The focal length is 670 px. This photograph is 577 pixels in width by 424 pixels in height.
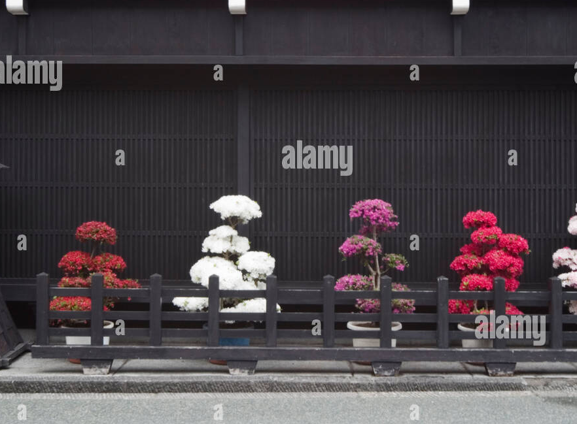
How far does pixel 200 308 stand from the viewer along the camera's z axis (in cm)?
932

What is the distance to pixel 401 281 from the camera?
33.7 feet

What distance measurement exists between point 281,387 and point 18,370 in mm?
3442

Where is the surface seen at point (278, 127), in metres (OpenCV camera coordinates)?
(-0.15, -1.31, 10.35)

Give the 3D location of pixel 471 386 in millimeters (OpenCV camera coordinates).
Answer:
(2274, 2169, 8288)

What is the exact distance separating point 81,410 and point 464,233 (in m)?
5.95

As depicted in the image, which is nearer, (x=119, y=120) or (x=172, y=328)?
(x=172, y=328)

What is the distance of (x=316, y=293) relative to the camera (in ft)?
28.5

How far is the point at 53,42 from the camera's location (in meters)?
10.2

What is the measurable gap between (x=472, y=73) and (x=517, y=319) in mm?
3817

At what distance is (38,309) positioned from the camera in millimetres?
8727

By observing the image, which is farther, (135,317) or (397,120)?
(397,120)

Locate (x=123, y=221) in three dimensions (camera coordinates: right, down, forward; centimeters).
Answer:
(-257, 15, 1058)

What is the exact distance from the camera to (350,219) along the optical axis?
33.9 feet

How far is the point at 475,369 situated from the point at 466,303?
2.96 ft

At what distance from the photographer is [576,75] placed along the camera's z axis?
9.82 m

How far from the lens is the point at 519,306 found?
32.8ft

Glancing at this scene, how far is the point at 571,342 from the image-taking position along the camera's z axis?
9344 mm

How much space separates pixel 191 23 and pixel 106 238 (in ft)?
11.3

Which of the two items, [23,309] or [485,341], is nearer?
[485,341]

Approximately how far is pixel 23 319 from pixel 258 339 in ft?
13.8
